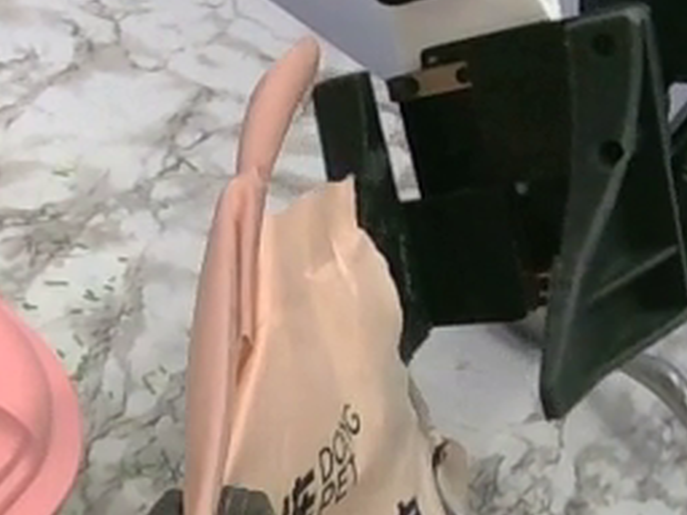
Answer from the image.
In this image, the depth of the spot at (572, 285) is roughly 12.1 inches.
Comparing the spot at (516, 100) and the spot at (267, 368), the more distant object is the spot at (516, 100).
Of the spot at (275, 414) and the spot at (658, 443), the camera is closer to the spot at (275, 414).
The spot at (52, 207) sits 22.7 inches from the camera.
